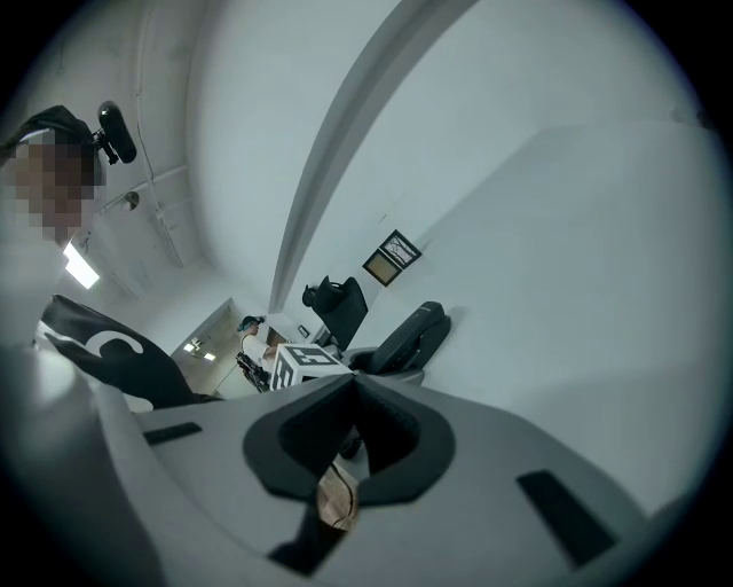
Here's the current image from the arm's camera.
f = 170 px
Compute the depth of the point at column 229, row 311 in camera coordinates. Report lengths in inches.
The point at column 229, row 311 sits about 103.4 inches away.
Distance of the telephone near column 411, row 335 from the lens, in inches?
Maybe 9.9 inches.
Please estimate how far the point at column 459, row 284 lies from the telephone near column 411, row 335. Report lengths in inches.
It's about 6.1 inches.
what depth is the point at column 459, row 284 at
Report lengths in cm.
Looks like 31.7 centimeters.
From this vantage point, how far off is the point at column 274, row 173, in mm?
Close to 837 millimeters.
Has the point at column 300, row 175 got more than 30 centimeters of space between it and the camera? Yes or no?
Yes.
